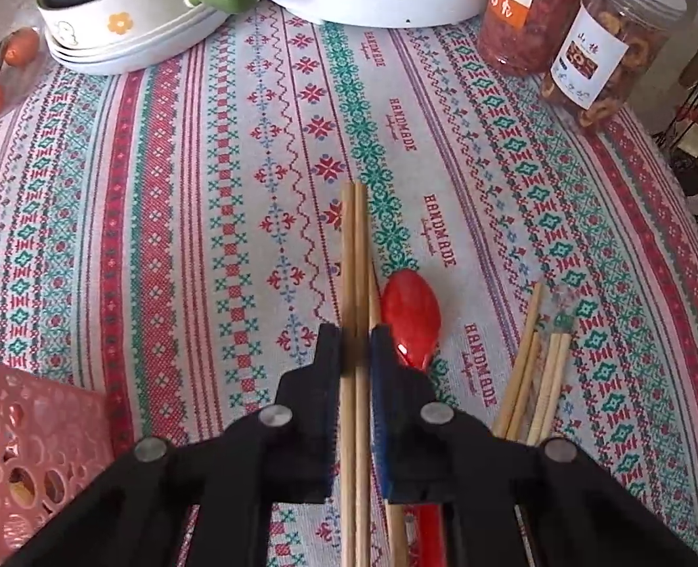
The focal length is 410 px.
<question>Roughly how far is the spot at pixel 625,37 from the spot at pixel 592,107 in the actual scene? Answer in cm.</question>
<answer>5.8 cm.</answer>
<question>Check whether the spot at pixel 625,37 lies at a greater depth than the spot at pixel 97,28.</question>
<answer>No.</answer>
<question>Estimate the depth separation of the spot at pixel 596,239 relative to the spot at pixel 490,414. Answer in cm.</question>
<answer>3.1 cm.</answer>
<question>How far back from the lens is the spot at pixel 505,234? Answer in cm.</question>
<answer>20.4 cm.</answer>
<question>For this image, is the spot at pixel 592,107 less than 30 cm away from the camera?</question>
<answer>Yes.</answer>
<question>Compute the norm of the vector from the spot at pixel 490,414 to the spot at pixel 97,28. Answer in cm.</question>
<answer>32.0 cm.</answer>
<question>What distance separates the spot at pixel 65,48 from the camera? Answer in cm.</question>
<answer>19.1 cm.</answer>
